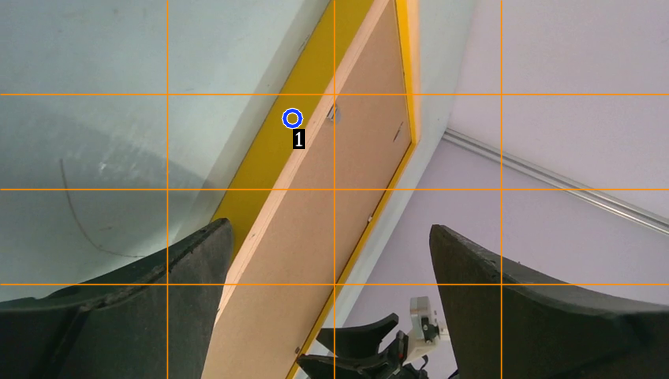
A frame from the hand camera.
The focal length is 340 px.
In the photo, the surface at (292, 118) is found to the left of the gripper.
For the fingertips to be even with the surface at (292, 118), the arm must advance 4.3 cm.
